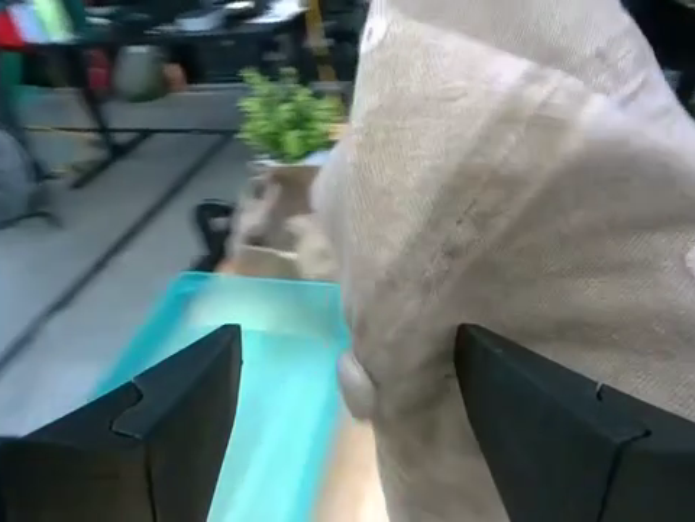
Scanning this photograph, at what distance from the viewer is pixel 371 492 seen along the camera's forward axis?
344 millimetres

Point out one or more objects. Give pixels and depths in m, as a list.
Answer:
- crown [537,218]: 0.095 m

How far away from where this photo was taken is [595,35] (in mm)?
97

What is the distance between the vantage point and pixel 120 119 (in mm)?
3605

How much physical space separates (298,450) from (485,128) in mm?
339

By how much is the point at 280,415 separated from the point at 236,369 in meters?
0.340

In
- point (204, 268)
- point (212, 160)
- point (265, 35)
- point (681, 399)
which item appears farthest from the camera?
point (212, 160)

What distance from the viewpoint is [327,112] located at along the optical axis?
61.4cm

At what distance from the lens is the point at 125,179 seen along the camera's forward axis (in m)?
2.807

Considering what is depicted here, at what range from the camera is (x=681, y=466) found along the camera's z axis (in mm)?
50

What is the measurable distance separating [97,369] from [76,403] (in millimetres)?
149

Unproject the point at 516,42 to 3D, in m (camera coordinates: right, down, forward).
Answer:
(0.034, -0.045, 0.099)

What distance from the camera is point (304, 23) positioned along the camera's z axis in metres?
2.106

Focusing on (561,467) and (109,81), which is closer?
(561,467)

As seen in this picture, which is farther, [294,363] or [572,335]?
[294,363]

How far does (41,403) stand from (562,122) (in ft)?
6.090

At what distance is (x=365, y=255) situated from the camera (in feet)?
0.335

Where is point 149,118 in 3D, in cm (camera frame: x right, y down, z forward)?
(-155.3, -111.9, 356.3)
